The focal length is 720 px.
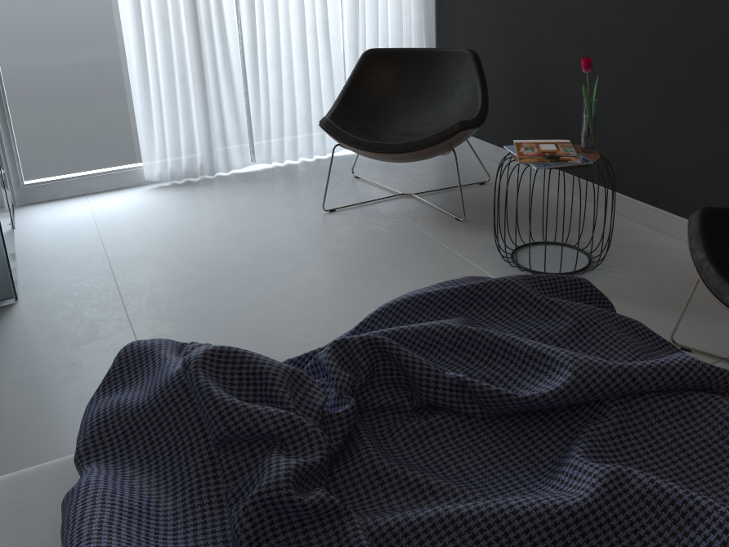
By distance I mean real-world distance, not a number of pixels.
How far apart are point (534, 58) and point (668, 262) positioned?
131 centimetres

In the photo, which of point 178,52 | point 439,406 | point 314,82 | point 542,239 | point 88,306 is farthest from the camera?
point 314,82

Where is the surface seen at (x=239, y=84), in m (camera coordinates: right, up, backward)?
(-0.70, 1.05, -3.93)

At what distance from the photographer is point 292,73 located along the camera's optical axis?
401 cm

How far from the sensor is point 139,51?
11.9ft

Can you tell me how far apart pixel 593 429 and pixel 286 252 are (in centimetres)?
215

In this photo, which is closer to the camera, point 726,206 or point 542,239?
point 726,206

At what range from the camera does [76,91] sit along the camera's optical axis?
3.69 m

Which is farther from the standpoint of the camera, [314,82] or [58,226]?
[314,82]

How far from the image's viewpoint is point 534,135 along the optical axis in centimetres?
369

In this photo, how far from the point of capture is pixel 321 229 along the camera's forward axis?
328cm

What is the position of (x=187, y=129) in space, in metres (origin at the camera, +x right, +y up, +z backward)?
(-0.97, 0.79, -3.89)

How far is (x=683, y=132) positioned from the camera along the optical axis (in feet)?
9.32

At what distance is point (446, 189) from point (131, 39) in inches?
71.0

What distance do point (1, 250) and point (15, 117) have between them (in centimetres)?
128

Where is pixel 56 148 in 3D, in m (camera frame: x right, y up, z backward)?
(-1.63, 0.66, -3.76)

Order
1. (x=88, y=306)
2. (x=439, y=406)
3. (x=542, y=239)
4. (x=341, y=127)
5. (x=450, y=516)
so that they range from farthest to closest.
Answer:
(x=341, y=127), (x=542, y=239), (x=88, y=306), (x=439, y=406), (x=450, y=516)

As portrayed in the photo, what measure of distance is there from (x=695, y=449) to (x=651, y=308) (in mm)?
1578

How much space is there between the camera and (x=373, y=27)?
411 cm

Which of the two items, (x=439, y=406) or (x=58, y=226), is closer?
(x=439, y=406)

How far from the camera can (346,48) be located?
162 inches

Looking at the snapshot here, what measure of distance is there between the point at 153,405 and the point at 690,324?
1901 millimetres

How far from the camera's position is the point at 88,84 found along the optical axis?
3703 millimetres
